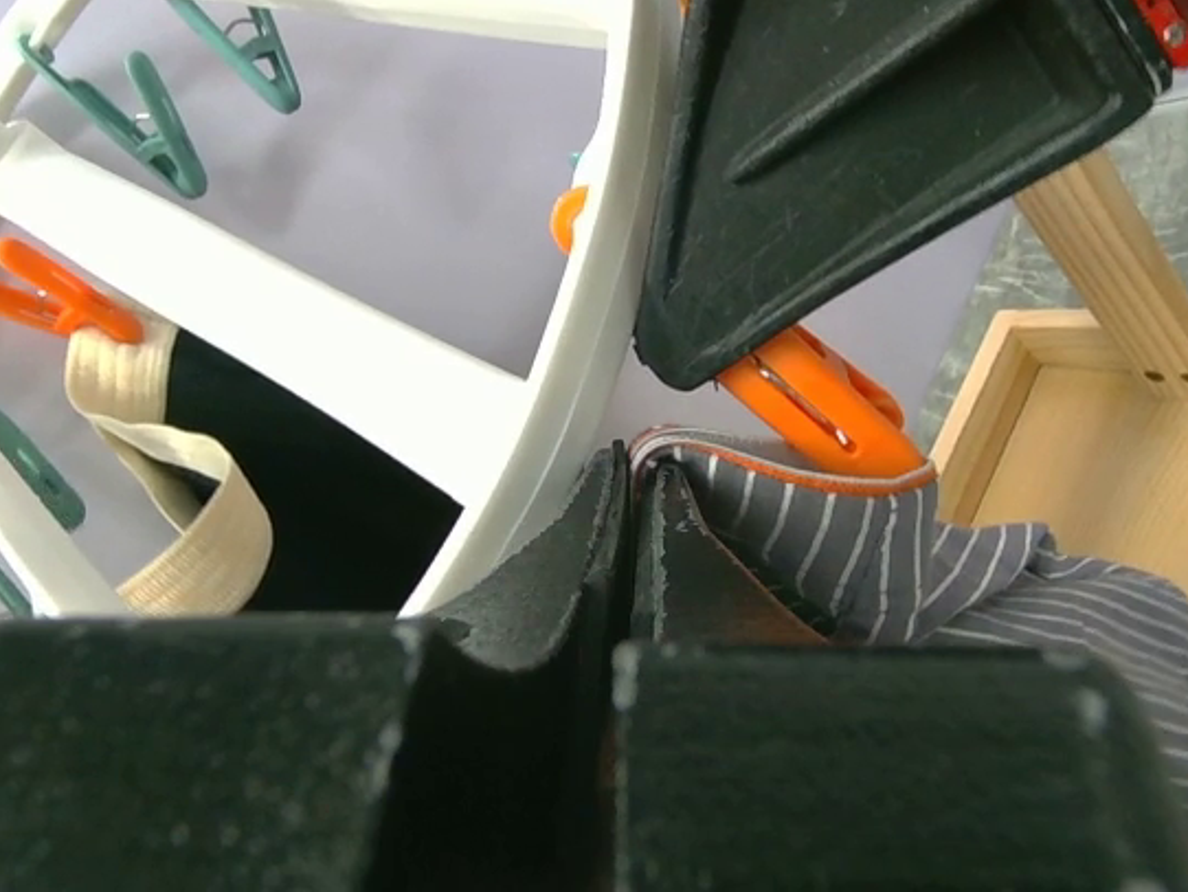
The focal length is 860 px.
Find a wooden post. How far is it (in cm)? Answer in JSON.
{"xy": [1083, 212], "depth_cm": 40.5}
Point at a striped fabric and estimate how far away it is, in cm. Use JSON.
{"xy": [853, 550], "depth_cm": 14.5}
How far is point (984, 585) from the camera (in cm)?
16.3
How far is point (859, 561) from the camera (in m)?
0.146
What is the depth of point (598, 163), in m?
0.138
